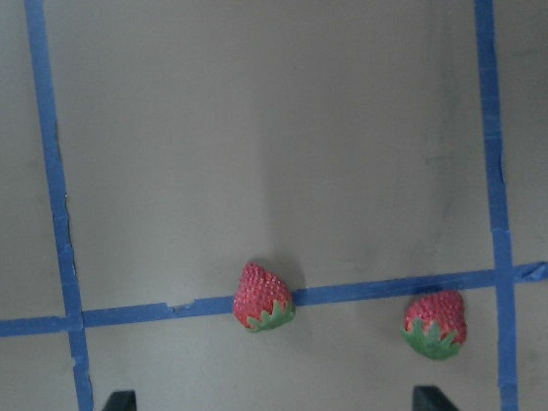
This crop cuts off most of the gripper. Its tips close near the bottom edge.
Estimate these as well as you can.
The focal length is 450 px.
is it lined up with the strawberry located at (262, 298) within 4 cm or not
Yes

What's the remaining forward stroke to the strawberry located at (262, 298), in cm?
7.1 cm

